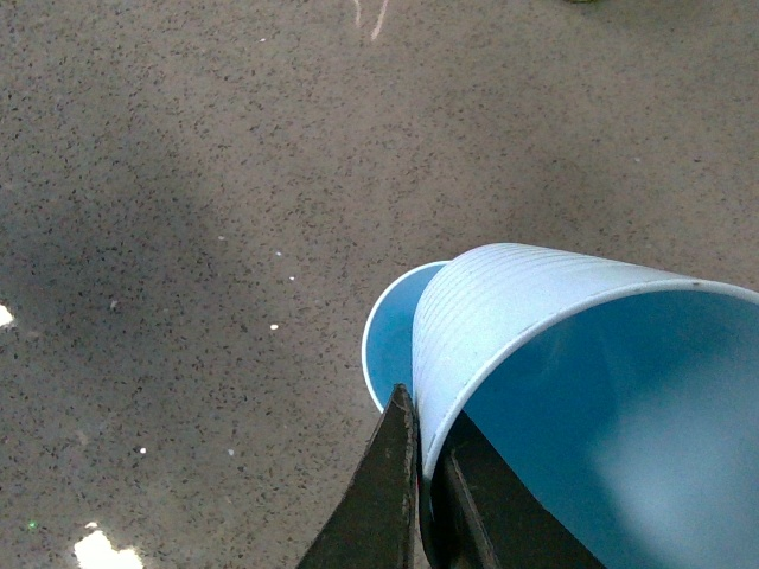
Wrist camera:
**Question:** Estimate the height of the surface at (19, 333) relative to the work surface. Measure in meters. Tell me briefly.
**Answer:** Measured up from the work surface, the surface at (19, 333) is at 0.000 m.

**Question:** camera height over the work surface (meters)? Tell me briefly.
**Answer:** The lens's height over the work surface is 0.264 m.

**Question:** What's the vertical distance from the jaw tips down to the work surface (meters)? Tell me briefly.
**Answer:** The fingertips are 0.163 m off the work surface.

